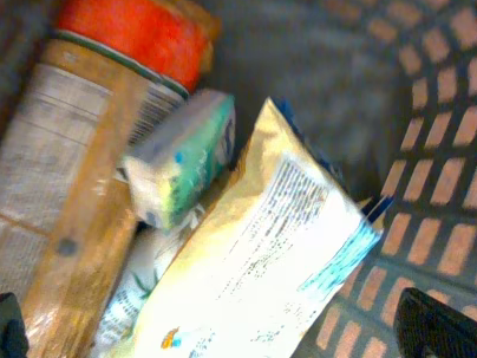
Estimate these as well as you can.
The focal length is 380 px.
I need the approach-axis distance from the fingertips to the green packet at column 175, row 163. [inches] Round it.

4 inches

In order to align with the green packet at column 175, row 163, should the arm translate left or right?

left

